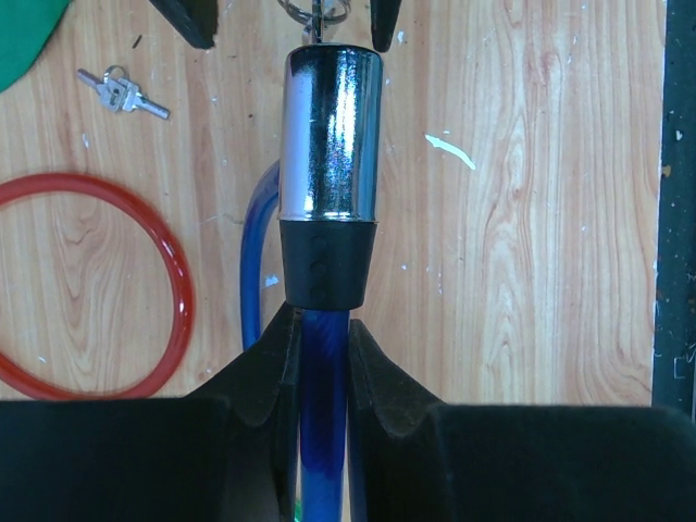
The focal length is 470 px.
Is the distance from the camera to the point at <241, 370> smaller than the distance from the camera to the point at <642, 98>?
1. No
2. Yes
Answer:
2. Yes
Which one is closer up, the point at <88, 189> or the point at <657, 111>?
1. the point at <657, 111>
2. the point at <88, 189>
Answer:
1. the point at <657, 111>
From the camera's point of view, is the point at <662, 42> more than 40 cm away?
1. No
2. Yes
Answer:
1. No
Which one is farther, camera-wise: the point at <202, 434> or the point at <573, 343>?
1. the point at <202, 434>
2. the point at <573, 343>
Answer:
2. the point at <573, 343>
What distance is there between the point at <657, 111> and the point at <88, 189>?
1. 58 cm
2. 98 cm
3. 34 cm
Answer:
3. 34 cm
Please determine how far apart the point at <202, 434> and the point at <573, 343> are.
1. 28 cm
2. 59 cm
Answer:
1. 28 cm
